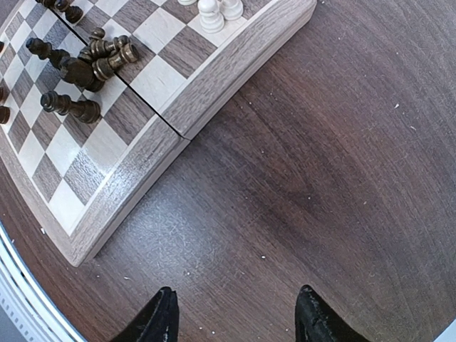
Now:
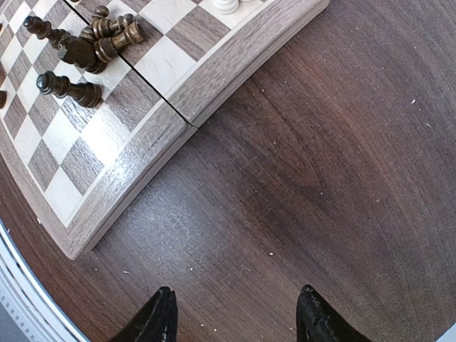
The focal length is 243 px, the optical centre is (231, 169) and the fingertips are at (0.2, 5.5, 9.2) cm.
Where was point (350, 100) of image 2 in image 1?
[333, 108]
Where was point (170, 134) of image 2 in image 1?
[164, 146]
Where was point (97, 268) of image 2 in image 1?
[99, 275]
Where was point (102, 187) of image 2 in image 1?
[103, 197]
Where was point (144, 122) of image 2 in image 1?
[140, 136]
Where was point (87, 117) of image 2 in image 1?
[87, 133]
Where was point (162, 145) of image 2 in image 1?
[157, 157]
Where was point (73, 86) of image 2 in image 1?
[74, 103]
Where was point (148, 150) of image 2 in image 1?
[144, 162]
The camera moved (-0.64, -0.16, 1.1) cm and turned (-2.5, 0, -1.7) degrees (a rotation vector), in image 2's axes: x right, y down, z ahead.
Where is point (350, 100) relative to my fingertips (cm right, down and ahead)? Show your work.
Same point in image 1: (333, 108)
Lens distortion: too large to triangulate
Estimated depth ≈ 15.2 cm
Right of the camera ≈ 8.3 cm
Down from the camera ≈ -4.8 cm
Offset = (right, down, depth) − fingertips = (8.3, -4.8, 15.2) − (0.2, 5.5, 9.2) = (8.1, -10.3, 6.0) cm
If I closed now, would that point be between the fingertips? no
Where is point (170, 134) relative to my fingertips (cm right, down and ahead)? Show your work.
Same point in image 1: (164, 146)
Lens distortion: small
Without the rotation = (164, 146) rotated by (2.5, 0, 1.7) degrees = (165, 133)
Parallax in x = 165 − 170 = -5 px, too small to triangulate
Estimated depth ≈ 13.7 cm
Right of the camera = (x − centre x) × depth ÷ focal length = (170 − 231) × 13.7 ÷ 243 = -3.4 cm
Down from the camera = (y − centre y) × depth ÷ focal length = (134 − 169) × 13.7 ÷ 243 = -2.0 cm
Offset = (right, down, depth) − fingertips = (-3.4, -2.0, 13.7) − (0.2, 5.5, 9.2) = (-3.6, -7.5, 4.5) cm
If I closed now, would that point be between the fingertips? no
